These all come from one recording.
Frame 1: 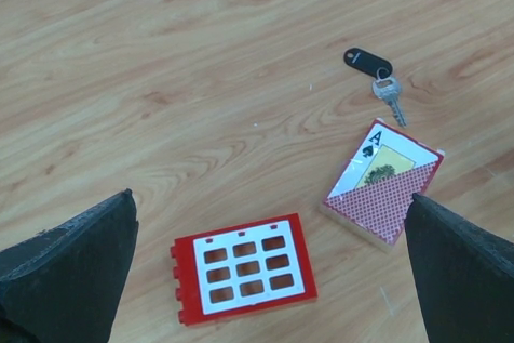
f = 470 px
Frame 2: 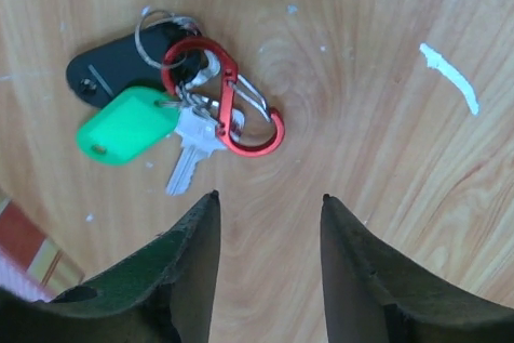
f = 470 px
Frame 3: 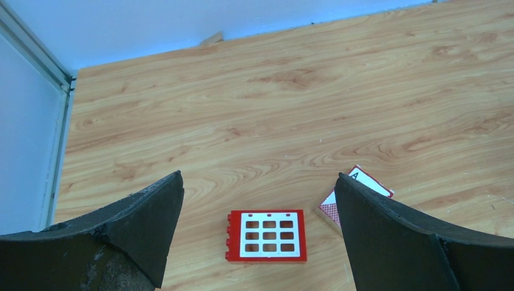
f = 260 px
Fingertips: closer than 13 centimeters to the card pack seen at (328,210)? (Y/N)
N.
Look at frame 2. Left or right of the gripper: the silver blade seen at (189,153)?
Left.
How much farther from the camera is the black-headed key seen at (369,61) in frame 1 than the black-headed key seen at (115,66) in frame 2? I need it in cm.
29.2 centimeters.
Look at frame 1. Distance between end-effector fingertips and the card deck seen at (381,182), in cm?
About 24.3 centimeters.
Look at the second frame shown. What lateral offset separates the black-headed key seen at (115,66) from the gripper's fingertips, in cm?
5.2 centimeters to the left.
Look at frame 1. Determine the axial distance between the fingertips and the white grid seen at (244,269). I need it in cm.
About 6.5 centimeters.
